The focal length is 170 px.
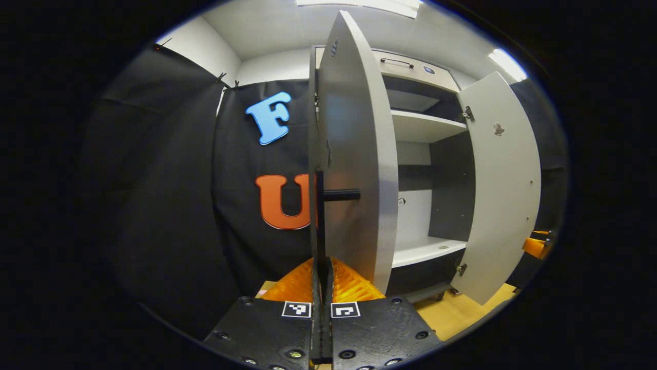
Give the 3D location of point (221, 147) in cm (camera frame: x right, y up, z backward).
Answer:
(-54.0, 23.5, -69.1)

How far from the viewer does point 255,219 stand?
2.406 ft

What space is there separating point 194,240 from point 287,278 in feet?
2.334

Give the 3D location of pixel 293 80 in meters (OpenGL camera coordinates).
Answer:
(-0.209, 0.741, -0.784)

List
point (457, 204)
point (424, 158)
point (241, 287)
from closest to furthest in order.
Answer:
point (457, 204) < point (424, 158) < point (241, 287)

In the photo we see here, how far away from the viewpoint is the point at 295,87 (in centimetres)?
78.6

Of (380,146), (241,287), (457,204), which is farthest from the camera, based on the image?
(241,287)

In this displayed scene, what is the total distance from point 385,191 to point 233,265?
96.3cm

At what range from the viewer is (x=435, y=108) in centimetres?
46.4

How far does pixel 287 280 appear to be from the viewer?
0.096m

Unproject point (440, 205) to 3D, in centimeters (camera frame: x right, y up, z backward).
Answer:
(44.1, -7.7, -53.0)

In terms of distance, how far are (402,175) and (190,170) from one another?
862mm

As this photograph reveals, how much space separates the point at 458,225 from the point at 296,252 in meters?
0.728

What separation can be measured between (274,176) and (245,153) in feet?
0.666

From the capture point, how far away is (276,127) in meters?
0.762

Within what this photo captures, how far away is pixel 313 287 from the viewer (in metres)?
0.087

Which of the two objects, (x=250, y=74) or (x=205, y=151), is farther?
(x=250, y=74)

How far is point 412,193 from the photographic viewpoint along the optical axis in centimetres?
55.9

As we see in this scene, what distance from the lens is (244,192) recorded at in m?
0.724

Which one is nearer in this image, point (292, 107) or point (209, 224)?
point (209, 224)

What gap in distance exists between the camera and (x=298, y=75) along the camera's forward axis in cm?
79.0

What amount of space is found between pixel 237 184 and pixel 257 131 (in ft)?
1.056

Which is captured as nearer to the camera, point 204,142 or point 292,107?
point 204,142
